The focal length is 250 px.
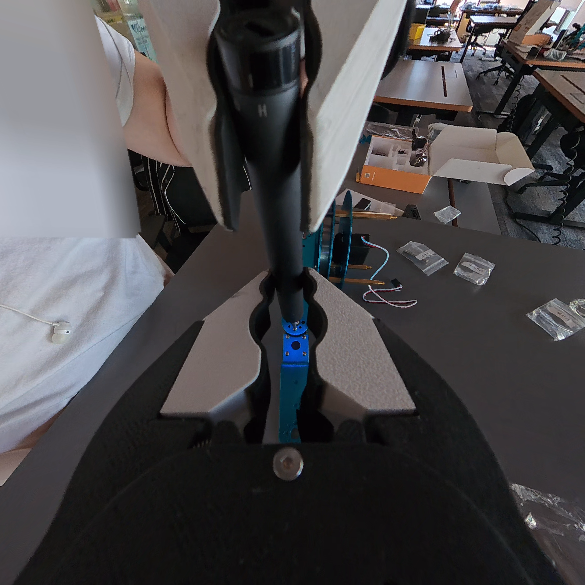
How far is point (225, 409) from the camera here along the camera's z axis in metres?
0.07

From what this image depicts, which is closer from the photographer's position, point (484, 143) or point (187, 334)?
point (187, 334)

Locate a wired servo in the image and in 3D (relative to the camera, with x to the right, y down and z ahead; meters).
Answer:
(360,250), at (0.080, -0.049, 0.289)

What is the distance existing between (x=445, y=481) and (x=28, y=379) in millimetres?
311

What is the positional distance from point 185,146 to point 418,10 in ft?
14.27

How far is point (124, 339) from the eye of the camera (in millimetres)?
287

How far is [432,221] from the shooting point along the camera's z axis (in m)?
0.99

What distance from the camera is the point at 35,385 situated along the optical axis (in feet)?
0.72

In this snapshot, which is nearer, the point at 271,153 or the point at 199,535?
the point at 199,535

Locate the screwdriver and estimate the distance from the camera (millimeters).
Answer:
(269, 158), 64 millimeters

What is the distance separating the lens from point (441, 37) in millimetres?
2711

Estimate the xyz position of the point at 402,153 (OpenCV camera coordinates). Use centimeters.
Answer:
(54.3, -68.6, 121.0)

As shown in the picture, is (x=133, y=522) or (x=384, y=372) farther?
(x=384, y=372)

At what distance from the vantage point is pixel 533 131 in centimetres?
303.3

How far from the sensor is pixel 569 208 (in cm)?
194.5

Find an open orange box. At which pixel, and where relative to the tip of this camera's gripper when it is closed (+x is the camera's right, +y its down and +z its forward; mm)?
(395, 177), offset (454, -490, 921)

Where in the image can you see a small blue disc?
(294,327)

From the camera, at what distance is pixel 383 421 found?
2.43 inches

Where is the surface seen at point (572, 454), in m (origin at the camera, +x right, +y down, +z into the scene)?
(0.248, 0.144, 0.218)

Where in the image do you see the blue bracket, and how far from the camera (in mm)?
(292, 380), 199 mm

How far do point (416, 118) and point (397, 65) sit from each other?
686 mm

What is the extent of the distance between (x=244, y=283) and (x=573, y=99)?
2775 millimetres
